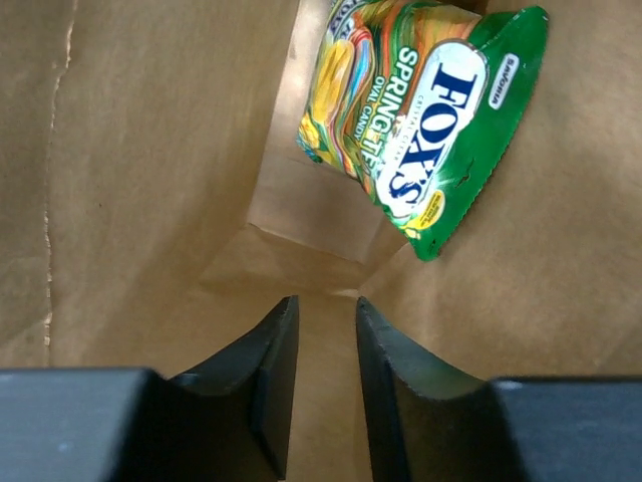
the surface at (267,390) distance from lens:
0.074 m
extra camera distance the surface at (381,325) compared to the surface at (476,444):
0.072 m
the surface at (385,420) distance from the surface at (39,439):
0.052 m
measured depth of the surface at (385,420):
0.068 m
